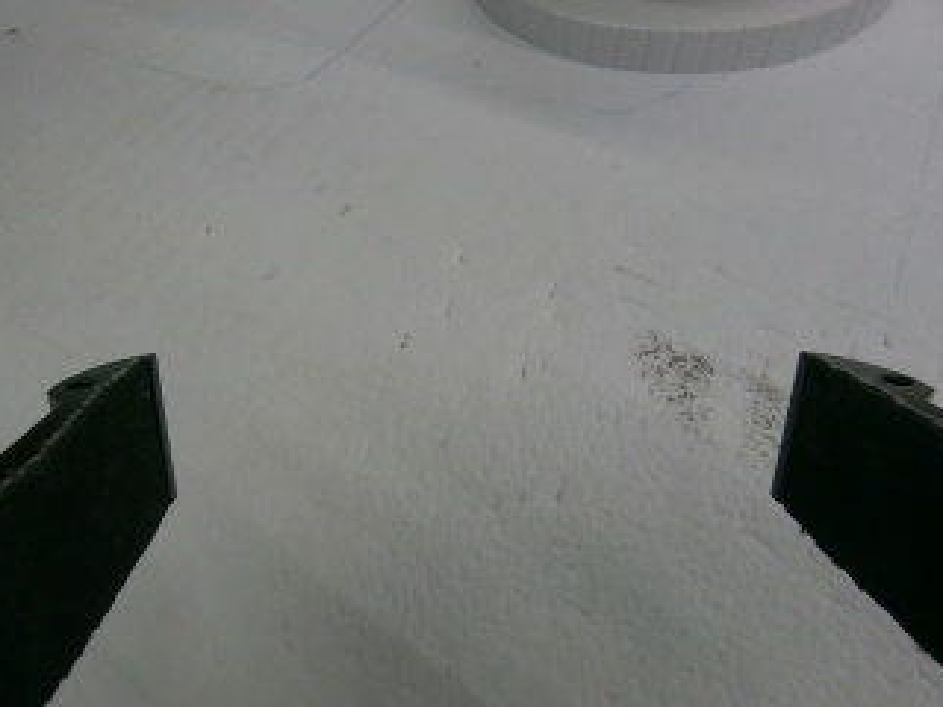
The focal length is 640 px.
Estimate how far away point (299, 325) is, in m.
0.18
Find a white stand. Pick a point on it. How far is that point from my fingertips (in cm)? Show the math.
Where the fingertips would meet: at (453, 390), depth ≈ 11.2 cm
White stand: at (643, 36), depth ≈ 22.1 cm
Forward = object depth − fingertip depth = 22.1 − 11.2 = 10.9 cm
Right of the fingertips ≈ 7.5 cm
Down from the fingertips ≈ -11.6 cm
Total distance = √(forward² + right² + down²) = √(10.9² + 7.5² + (-11.6)²) = 17.6 cm
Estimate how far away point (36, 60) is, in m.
0.28
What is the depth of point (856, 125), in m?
0.20
